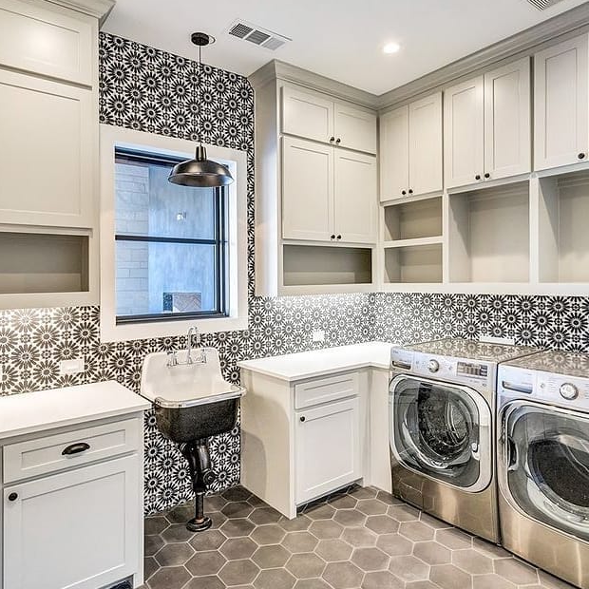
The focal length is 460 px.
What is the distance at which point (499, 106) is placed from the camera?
2880 mm

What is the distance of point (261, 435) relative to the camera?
3.11 m

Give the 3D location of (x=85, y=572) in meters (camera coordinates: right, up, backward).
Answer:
(-0.94, -1.25, -2.10)

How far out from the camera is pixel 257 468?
10.3 feet

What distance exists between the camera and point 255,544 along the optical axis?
8.59 ft

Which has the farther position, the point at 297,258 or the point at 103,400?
the point at 297,258

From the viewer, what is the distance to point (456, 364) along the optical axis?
270cm

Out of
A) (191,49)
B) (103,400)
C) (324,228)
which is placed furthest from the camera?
(324,228)

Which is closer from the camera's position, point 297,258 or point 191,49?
point 191,49

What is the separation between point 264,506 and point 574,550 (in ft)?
5.69

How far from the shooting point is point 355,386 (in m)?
3.20

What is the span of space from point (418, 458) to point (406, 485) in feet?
0.75

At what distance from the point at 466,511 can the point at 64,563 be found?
210cm

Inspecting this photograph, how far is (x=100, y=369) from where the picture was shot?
269cm

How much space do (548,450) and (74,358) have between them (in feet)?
8.40

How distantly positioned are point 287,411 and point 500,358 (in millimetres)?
1297

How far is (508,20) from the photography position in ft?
8.31

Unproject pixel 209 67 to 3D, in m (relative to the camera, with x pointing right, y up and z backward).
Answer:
(-0.58, 1.55, -3.07)

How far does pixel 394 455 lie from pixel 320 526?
2.19ft

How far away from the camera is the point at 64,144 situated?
88.0 inches

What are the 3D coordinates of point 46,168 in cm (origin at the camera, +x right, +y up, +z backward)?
(-121, 61, -219)

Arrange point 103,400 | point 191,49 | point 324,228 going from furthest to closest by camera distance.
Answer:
point 324,228, point 191,49, point 103,400

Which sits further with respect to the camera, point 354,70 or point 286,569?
point 354,70
